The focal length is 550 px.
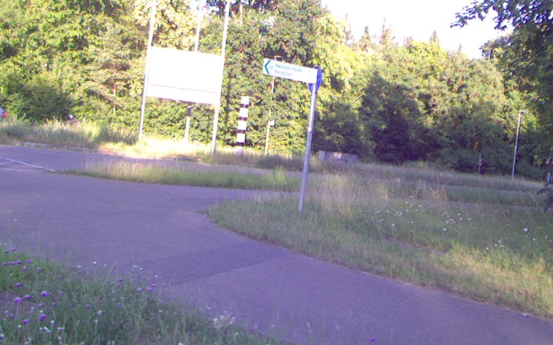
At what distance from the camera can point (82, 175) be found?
46.1ft

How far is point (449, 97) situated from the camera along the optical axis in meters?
64.4

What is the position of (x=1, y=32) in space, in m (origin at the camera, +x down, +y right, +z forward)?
(-10.20, -20.67, 43.10)

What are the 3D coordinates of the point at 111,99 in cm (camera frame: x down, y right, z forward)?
(-570, -1319, 4539)

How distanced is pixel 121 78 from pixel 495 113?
46335mm

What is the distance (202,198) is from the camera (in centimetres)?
1154

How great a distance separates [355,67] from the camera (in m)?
68.0

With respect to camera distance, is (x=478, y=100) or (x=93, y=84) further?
(x=478, y=100)

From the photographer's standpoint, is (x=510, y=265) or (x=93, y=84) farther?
(x=93, y=84)

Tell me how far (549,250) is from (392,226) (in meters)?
2.50

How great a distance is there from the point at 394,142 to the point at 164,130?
35466 mm

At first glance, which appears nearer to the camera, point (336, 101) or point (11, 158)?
point (11, 158)

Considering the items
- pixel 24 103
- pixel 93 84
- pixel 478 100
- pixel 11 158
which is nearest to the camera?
pixel 11 158

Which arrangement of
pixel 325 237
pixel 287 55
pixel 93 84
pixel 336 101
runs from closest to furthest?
pixel 325 237 < pixel 93 84 < pixel 287 55 < pixel 336 101

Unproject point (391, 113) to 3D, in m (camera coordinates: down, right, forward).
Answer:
(-7.63, 15.33, 72.75)

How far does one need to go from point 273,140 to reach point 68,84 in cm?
1731

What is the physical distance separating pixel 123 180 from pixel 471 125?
55.4m

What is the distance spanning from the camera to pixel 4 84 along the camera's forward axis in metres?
42.0

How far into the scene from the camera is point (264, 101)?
48.4 meters

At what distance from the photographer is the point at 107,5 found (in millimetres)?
51329

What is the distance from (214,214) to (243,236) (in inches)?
52.5

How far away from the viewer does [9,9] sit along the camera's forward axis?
143 feet

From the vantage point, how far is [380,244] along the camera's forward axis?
783 centimetres
